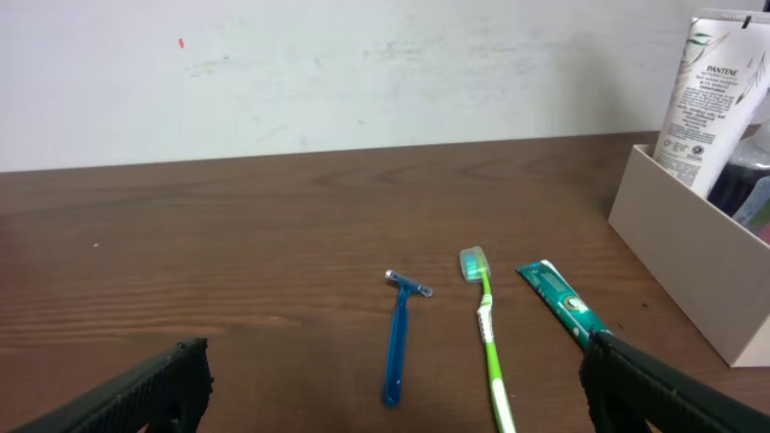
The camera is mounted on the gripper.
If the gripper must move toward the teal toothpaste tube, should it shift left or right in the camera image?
right
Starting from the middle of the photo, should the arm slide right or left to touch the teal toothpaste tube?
right
